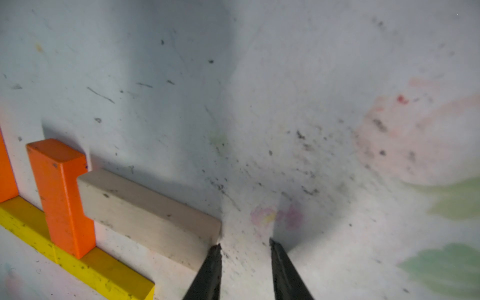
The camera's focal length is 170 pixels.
[INFO] tool tip to the tan block at (x=145, y=212): 0.06 m
